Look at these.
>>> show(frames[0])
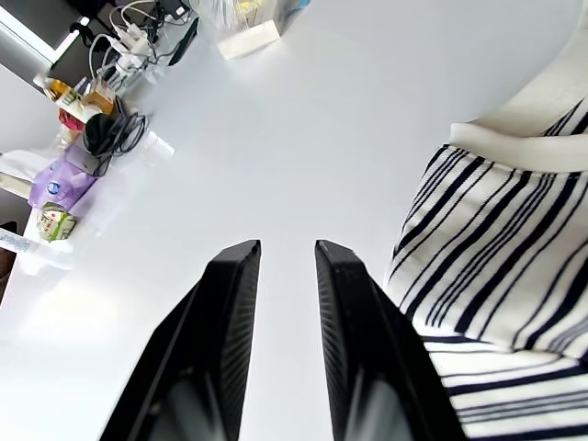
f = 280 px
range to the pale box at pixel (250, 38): 15 inches
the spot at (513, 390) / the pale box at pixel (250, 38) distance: 17 inches
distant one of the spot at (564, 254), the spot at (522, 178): the spot at (522, 178)
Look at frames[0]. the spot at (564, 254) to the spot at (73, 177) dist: 28 inches
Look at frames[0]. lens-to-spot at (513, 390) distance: 4 inches
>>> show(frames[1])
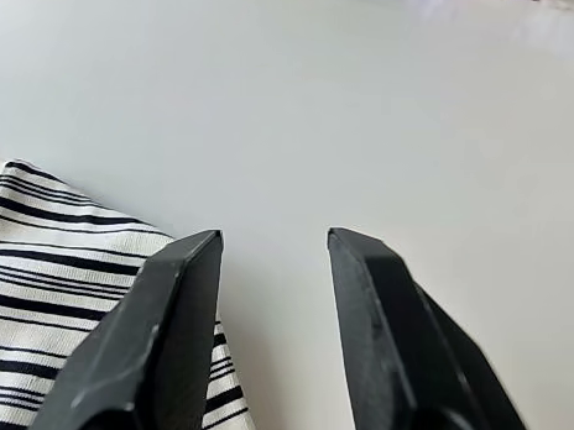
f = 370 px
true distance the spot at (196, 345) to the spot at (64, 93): 8 inches
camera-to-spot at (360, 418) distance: 3 inches
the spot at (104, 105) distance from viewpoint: 9 inches
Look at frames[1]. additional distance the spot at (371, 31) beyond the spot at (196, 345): 11 inches
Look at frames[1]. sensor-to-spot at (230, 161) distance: 8 inches
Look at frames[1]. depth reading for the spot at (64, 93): 9 inches
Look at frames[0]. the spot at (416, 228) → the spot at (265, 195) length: 6 inches
